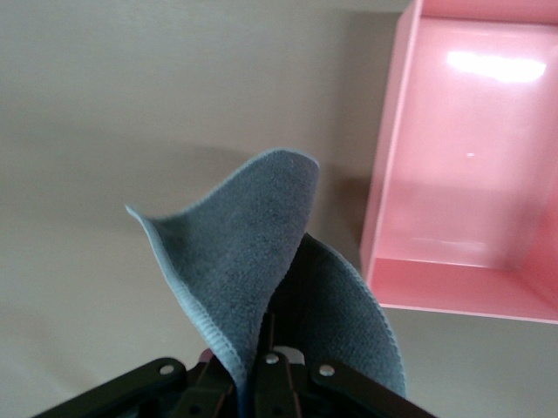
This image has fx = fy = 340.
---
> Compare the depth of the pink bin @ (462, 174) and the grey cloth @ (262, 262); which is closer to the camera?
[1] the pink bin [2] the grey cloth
2
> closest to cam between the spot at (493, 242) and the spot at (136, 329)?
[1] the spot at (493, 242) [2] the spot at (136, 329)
1
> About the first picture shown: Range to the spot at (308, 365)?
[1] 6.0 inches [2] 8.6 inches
1
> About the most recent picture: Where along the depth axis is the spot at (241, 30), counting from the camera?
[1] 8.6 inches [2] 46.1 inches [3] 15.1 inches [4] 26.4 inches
3
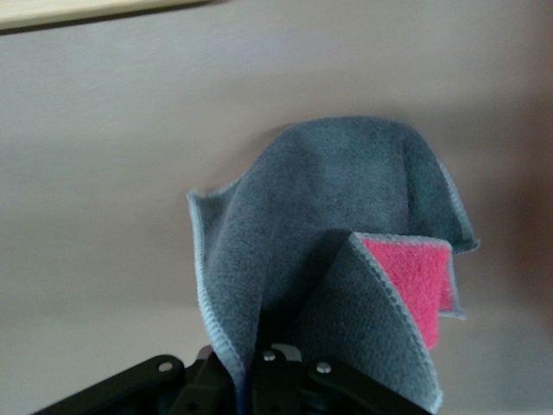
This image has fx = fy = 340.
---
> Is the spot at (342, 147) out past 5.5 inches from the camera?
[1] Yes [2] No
1
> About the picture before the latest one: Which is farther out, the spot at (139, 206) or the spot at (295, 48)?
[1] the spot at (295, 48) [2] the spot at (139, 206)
2
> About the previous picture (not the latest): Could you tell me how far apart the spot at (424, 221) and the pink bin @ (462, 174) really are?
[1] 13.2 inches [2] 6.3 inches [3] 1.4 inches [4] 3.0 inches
4
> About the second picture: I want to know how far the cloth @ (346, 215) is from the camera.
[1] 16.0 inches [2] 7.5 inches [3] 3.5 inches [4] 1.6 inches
2
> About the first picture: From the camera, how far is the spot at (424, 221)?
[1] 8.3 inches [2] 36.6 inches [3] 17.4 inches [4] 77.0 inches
3
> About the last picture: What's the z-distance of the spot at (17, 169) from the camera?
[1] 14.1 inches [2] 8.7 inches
2
